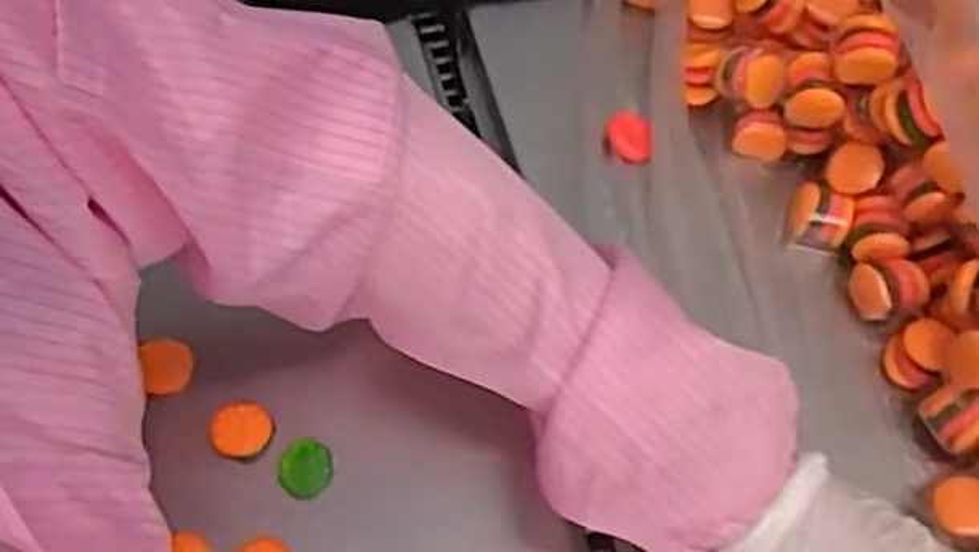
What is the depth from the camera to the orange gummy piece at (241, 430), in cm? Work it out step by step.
Opposite edges: (207, 429), (274, 429)
Real span across the line of sight ≈ 3.3 cm
Span in the image = 274 - 207 = 67 px
Focal length ≈ 1030 px
Distance = focal length * real span / span in the image = 1030 * 3.3 / 67 = 50.7 cm
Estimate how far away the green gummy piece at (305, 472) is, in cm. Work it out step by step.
Opposite edges: (305, 437), (305, 500)
Real span across the line of sight ≈ 3.1 cm
Span in the image = 500 - 437 = 63 px
Distance = focal length * real span / span in the image = 1030 * 3.1 / 63 = 50.7 cm
